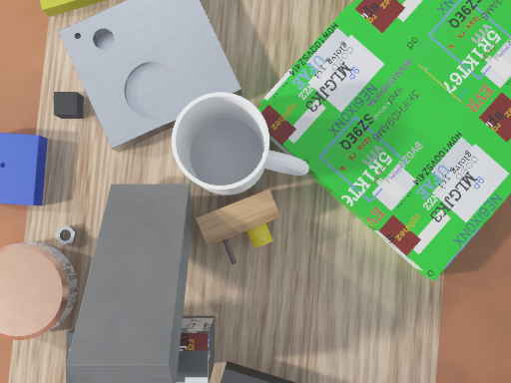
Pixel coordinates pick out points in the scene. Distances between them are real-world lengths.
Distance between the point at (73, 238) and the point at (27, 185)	2.5in
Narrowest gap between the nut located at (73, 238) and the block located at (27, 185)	1.1in
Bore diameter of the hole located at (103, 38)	0.8in
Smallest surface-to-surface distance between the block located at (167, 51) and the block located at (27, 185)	2.2in
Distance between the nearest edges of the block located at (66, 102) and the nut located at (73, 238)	4.0in
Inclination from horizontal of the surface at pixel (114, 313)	42 deg
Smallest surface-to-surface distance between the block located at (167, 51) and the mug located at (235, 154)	0.3in
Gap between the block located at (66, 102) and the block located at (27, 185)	0.9in
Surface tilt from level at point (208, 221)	0 deg
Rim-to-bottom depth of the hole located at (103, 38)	0.6in
